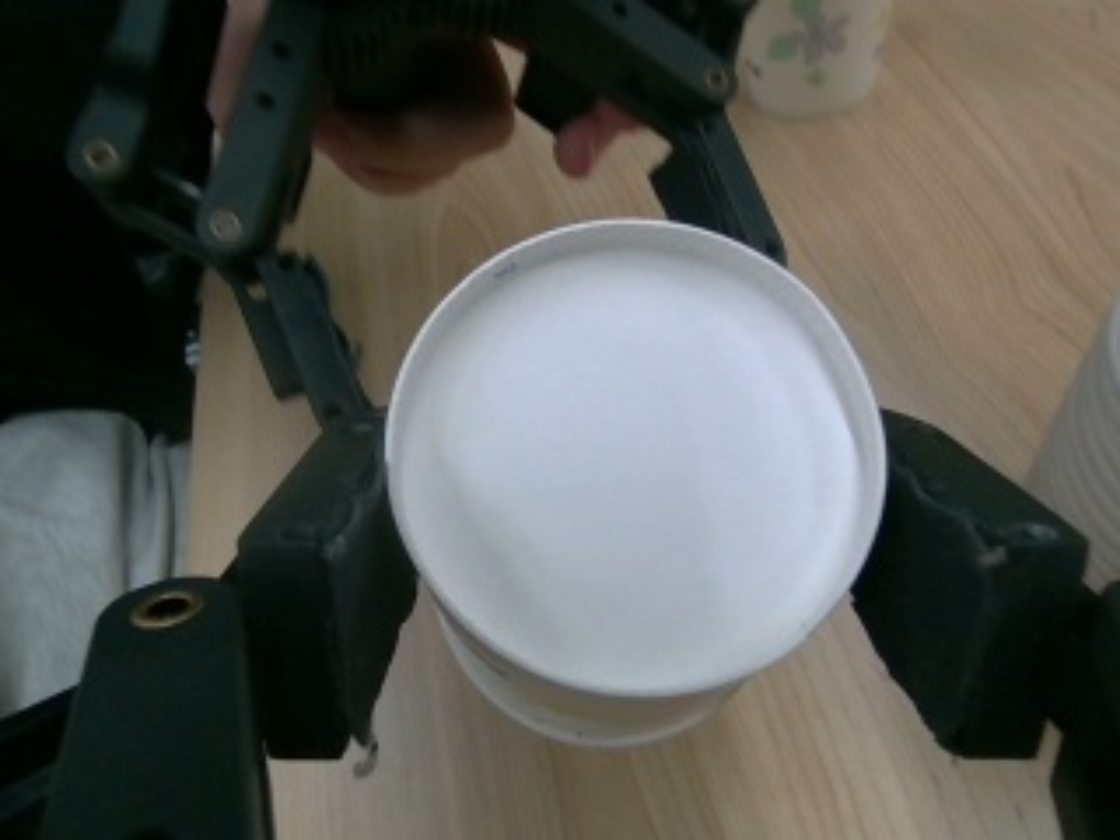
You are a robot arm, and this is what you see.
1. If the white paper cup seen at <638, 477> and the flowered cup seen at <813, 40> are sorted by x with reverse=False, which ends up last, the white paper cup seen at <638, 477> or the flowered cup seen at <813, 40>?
the flowered cup
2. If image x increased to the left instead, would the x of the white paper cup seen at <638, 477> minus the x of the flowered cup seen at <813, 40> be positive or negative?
positive
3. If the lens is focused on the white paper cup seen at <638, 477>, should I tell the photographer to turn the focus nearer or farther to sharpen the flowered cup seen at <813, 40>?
farther
